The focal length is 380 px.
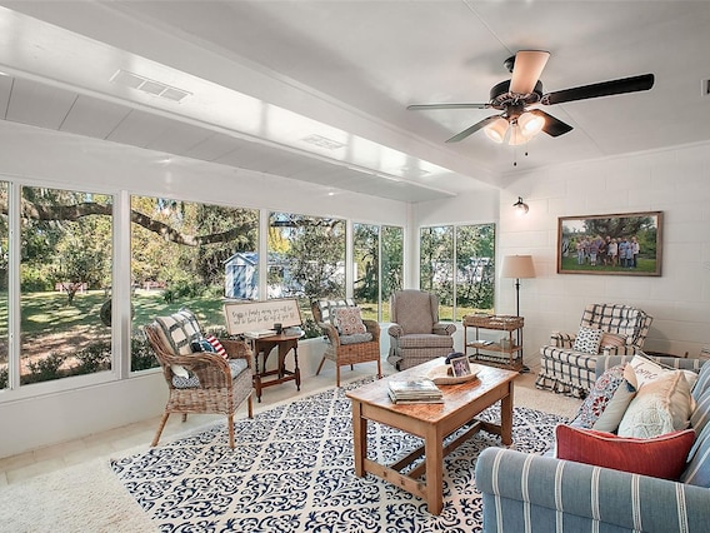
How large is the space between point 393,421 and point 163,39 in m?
2.48

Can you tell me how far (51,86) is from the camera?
2231 mm

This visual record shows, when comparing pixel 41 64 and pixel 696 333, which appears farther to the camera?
pixel 696 333

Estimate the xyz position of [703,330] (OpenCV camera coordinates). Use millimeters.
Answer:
(3524, 651, 3950)

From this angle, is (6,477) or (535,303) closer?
(6,477)

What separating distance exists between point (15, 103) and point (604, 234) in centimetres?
554

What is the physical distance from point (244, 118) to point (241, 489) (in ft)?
8.10

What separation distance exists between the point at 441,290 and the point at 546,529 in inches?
197

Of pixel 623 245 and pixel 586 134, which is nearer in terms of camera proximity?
pixel 586 134

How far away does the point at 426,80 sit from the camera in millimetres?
2594

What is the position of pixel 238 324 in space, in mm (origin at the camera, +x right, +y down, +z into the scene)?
(-1213, 600, 3951)

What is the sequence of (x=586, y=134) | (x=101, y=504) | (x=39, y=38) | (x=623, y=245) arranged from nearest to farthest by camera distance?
1. (x=39, y=38)
2. (x=101, y=504)
3. (x=586, y=134)
4. (x=623, y=245)

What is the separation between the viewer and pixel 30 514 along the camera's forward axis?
207 centimetres

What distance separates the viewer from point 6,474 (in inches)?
97.8

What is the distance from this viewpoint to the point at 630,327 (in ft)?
13.1

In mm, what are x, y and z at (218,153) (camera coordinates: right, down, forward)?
(-1278, -1055, 3552)

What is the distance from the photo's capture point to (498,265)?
18.1ft

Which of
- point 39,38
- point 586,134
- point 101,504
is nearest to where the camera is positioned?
point 39,38

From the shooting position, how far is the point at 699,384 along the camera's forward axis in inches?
73.8

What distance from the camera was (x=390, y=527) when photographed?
1.98 meters

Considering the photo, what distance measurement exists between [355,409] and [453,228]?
13.9 feet

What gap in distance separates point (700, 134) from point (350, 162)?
3.36 metres

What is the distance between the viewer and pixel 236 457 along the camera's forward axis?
2.69 metres
